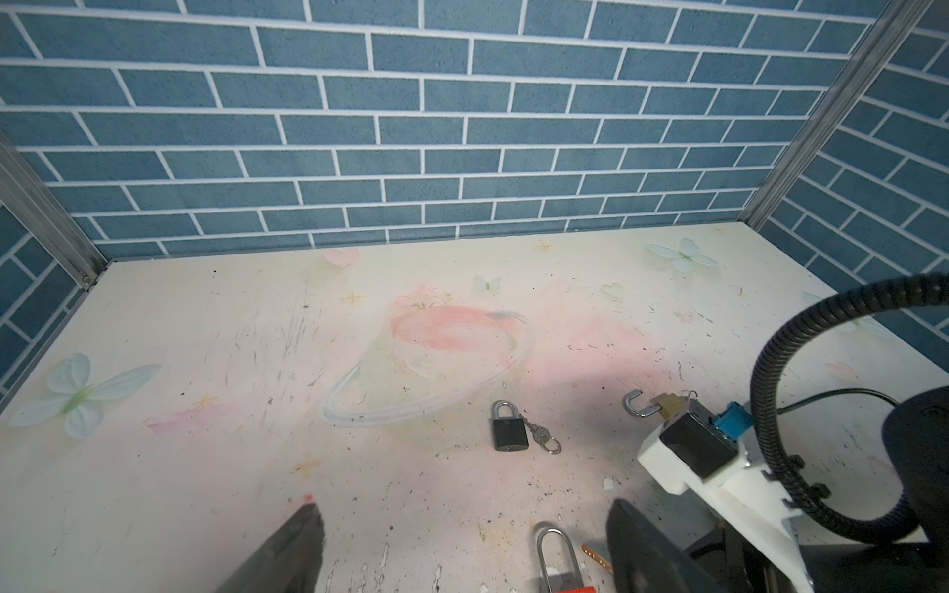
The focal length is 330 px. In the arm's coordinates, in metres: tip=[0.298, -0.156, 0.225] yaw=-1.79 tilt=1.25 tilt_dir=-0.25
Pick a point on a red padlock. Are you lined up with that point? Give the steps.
Red padlock: at (548, 529)
Going straight down, the gripper lands: below the image
Error right in the image ~ 0.101 m
Error up in the image ~ 0.055 m
Image right, in the arm's axes = (cos(yaw), sin(yaw)) = (cos(-1.79), sin(-1.79)) = (-0.217, -0.976)
Image up, in the arm's axes = (-sin(yaw), cos(yaw)) = (0.976, -0.217)
Move = error right * image right + error up * image up = 0.101 * (-0.217, -0.976) + 0.055 * (0.976, -0.217) = (0.032, -0.111) m
Goal = tip + move = (0.298, -0.156) + (0.032, -0.111) = (0.330, -0.267) m
Length of the move = sqrt(0.032**2 + (-0.111)**2) = 0.116 m
Lined up (within 0.02 m)? 0.116 >= 0.02, so no
